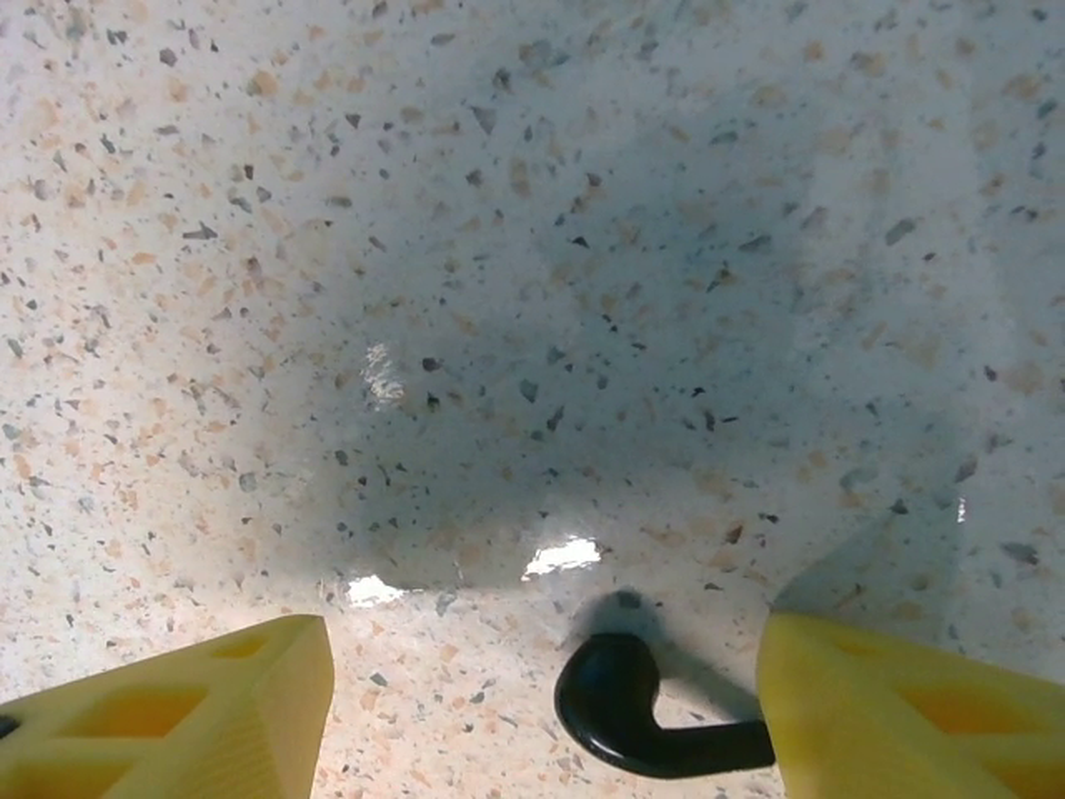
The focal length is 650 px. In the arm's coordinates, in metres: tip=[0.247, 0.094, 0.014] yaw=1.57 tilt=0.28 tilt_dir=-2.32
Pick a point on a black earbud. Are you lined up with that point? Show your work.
Black earbud: pixel (608, 683)
Where the gripper would land: (552, 624)
Gap right in the image: about 0.009 m
Gap up in the image: about -0.005 m
Image right, in the arm's axes = (cos(yaw), sin(yaw)) = (cos(1.57), sin(1.57)) = (0.001, 1.000)
Image up, in the arm's axes = (-sin(yaw), cos(yaw)) = (-1.000, 0.001)
Move = gap right * image right + gap up * image up = 0.009 * (0.001, 1.000) + (-0.005) * (-1.000, 0.001) = (0.005, 0.009) m
Goal = tip + move = (0.247, 0.094) + (0.005, 0.009) = (0.252, 0.103) m
Distance to move = sqrt(0.005^2 + 0.009^2) = 0.010 m
Lined up (within 0.02 m)? 0.010 < 0.02, so yes
